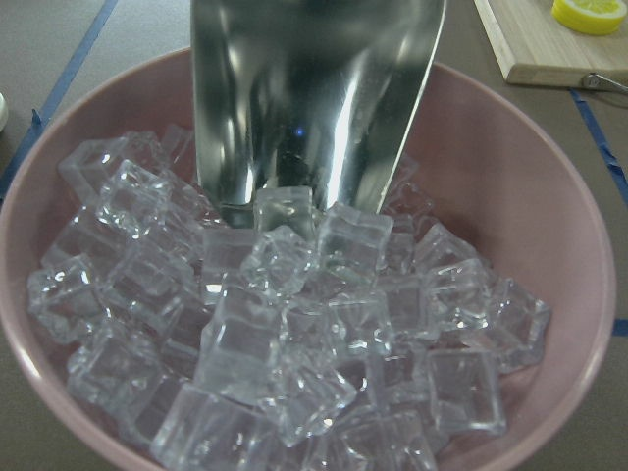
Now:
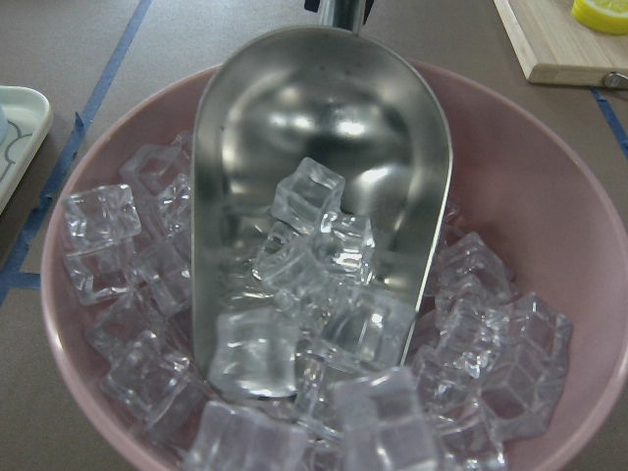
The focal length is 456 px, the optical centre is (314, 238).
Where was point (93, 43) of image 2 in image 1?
[57, 38]
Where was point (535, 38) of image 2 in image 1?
[513, 38]
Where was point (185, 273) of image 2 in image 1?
moved
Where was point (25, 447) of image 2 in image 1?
out of view
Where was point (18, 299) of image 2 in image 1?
out of view
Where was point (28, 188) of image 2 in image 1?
out of view
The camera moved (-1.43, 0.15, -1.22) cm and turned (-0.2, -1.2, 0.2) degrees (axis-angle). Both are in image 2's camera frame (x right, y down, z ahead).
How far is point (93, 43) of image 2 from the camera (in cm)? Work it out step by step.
Same point in image 1: (57, 38)
Lens distortion: small
Without the rotation = (57, 38) rotated by (0.2, 1.2, -0.2) degrees = (68, 39)
Parallax in x = 68 - 93 = -25 px
Pixels from centre = 68 - 314 = -246 px
Depth = (focal length * move right - pixels from centre * move ahead) / parallax = (456 * (-1.43) - (-246) * (-1.22)) / (-25) = (-652.08 - 300.12) / (-25) = -952.2 / (-25) = 38.1 cm
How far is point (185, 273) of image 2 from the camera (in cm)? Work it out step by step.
Same point in image 1: it moved, so can't triangulate
Estimated depth ~ 17.2 cm
